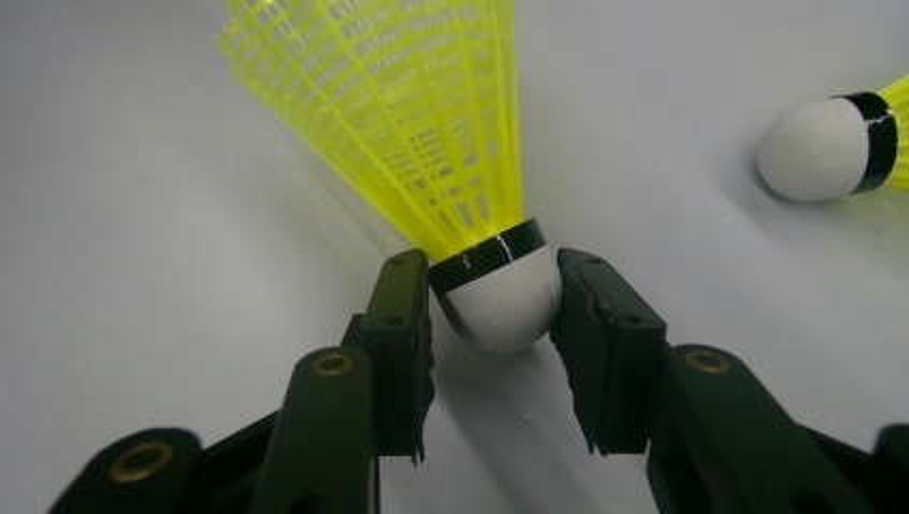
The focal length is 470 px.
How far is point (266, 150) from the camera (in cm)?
13.5
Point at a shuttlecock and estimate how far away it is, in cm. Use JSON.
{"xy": [835, 148], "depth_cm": 11.5}
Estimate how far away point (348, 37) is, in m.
0.068
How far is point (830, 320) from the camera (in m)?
0.124
